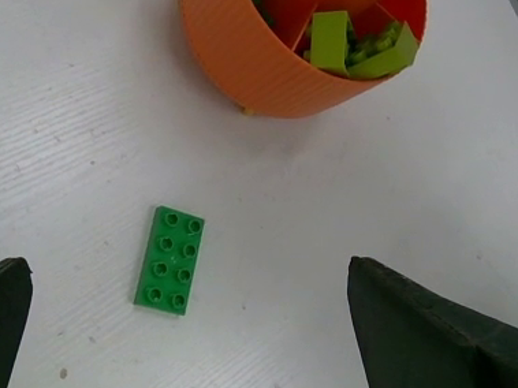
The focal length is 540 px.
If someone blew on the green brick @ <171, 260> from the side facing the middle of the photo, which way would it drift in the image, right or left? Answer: Left
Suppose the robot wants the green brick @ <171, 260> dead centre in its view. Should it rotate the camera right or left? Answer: Left
